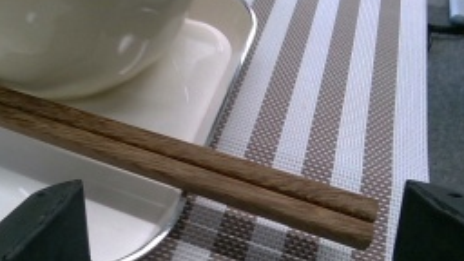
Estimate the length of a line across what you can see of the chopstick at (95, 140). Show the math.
Physical span ~ 1.3 cm
Opposite edges: (91, 156), (103, 117)
Span in pixels = sqrt((103 - 91)**2 + (156 - 117)**2) = 41 px
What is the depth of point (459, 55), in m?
1.163
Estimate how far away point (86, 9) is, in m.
0.104
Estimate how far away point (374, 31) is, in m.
0.208
